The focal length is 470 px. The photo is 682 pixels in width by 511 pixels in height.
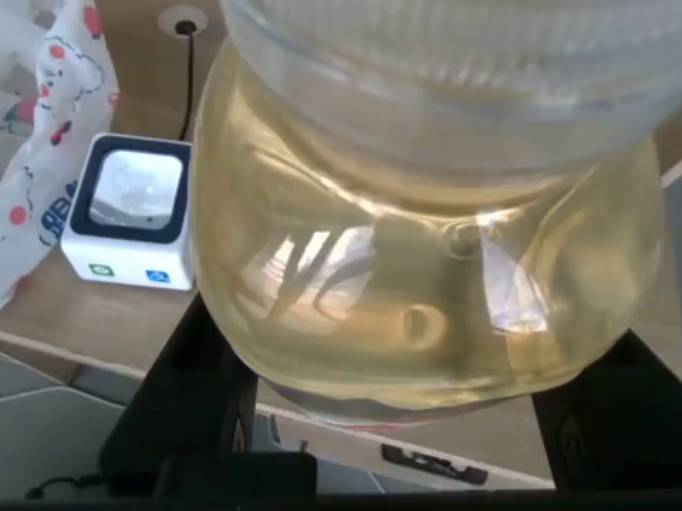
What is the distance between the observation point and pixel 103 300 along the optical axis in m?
0.381

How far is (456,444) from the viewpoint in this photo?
1.187 feet

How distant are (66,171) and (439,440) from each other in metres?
0.374

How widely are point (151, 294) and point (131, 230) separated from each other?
64mm

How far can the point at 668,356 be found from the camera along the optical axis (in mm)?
414

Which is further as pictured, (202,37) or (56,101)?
(202,37)

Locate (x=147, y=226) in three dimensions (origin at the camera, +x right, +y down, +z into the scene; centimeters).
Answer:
(-15.1, -2.3, 35.5)

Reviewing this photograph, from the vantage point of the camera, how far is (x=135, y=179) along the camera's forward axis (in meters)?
0.368

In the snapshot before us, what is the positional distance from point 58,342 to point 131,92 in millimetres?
266

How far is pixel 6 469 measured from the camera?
0.925 meters

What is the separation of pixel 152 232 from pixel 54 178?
0.099 m

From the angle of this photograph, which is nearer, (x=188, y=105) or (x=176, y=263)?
(x=176, y=263)

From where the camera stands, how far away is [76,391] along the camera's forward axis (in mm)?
1009

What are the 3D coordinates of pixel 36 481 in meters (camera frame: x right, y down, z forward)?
(-0.617, 0.460, 0.921)

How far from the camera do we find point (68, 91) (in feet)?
1.246

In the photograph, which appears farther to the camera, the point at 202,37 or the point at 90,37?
the point at 202,37

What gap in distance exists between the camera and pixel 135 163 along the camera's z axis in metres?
0.372

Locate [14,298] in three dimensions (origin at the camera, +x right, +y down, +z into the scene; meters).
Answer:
(-0.267, 0.036, 0.372)

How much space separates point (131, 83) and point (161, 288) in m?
0.240

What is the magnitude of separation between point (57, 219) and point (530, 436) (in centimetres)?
42.9

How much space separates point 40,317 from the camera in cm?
36.8
